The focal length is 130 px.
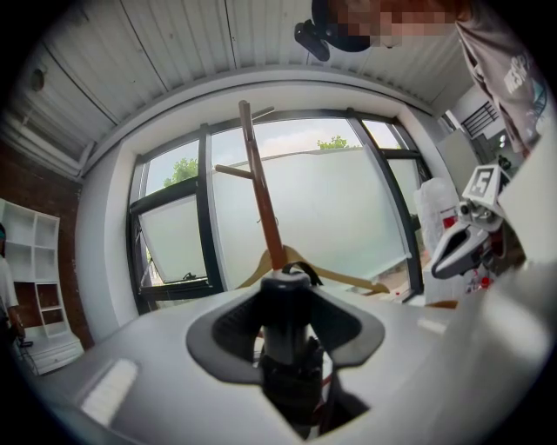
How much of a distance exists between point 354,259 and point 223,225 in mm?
1110

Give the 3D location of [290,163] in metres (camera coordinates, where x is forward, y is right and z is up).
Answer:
(1.101, 0.076, 0.523)

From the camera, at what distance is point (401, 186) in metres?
1.152

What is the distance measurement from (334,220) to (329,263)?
355 mm

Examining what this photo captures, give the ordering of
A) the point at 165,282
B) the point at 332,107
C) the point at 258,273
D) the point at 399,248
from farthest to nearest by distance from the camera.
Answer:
the point at 332,107 → the point at 399,248 → the point at 165,282 → the point at 258,273

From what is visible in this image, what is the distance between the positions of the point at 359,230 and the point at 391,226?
0.388m

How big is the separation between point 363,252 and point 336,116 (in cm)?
153.6

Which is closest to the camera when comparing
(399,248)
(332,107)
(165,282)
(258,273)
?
(258,273)

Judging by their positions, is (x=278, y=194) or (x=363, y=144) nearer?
(x=278, y=194)

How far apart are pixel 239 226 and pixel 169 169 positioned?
3.493 feet

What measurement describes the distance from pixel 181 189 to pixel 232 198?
468 millimetres

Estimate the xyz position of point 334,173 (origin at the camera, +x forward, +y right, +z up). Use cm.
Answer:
(110.7, 48.2, 45.2)

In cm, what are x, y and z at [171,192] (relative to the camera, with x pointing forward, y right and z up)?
(93.9, -97.0, 26.7)

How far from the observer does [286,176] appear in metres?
1.081

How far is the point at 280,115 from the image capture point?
3.877 ft

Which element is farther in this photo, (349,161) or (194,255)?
(349,161)

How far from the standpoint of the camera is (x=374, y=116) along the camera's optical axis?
1.299 m

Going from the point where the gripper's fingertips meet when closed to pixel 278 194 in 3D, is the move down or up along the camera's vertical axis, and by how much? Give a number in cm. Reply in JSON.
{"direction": "up", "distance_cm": 28.7}

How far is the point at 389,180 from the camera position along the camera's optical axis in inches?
41.38

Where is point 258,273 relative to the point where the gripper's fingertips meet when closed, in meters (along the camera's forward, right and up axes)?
(0.184, -0.063, -0.066)

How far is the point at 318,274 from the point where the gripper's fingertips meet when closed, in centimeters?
17.8

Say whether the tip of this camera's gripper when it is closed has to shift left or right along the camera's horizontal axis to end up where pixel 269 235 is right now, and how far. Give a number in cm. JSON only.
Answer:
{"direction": "left", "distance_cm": 3.3}

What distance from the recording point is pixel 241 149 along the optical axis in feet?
3.739

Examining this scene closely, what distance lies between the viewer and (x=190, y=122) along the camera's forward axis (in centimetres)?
96.4

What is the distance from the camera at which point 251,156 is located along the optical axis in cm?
29.8

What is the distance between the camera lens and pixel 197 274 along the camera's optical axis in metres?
0.958

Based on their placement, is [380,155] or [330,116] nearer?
[380,155]
